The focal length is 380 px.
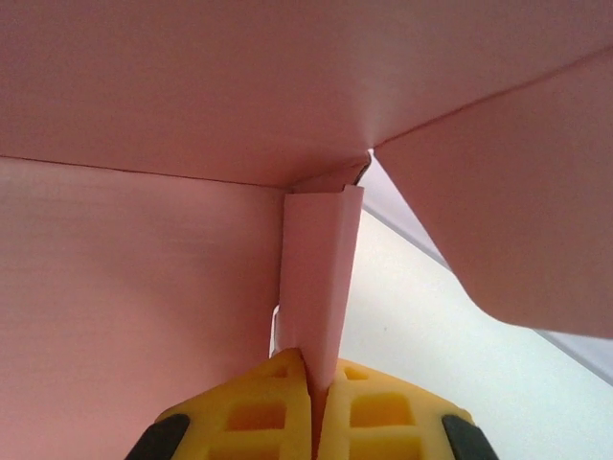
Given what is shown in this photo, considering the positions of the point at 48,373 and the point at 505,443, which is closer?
the point at 48,373

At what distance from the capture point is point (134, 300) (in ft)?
0.362

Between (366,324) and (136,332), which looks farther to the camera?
(366,324)

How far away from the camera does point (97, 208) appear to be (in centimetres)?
10.3

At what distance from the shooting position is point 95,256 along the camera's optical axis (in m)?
0.104

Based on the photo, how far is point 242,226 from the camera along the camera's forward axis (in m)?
0.119

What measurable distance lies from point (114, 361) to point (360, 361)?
318 mm

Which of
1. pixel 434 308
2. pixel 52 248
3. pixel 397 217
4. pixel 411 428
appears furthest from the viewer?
pixel 397 217

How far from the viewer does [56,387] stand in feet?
0.346

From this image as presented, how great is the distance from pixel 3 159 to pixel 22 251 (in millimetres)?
24

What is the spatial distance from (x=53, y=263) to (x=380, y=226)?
51.8cm

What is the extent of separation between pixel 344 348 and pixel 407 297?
126 millimetres

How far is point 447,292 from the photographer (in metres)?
0.505

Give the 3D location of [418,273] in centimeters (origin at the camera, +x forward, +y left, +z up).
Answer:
(52.1, -15.3, -6.1)

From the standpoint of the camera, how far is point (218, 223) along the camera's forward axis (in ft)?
0.382

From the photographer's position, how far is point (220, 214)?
0.381 ft

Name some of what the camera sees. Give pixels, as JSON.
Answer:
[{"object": "thin creased paper box", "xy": [144, 95]}]

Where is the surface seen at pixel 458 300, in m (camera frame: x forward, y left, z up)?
(0.499, -0.201, -0.095)
